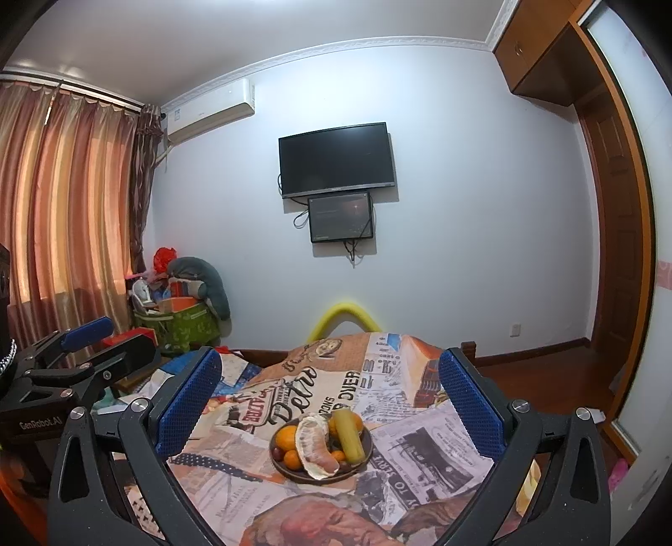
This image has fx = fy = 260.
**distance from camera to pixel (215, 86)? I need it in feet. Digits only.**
5.5

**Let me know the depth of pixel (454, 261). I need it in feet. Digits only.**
5.1

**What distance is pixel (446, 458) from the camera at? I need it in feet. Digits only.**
1.2

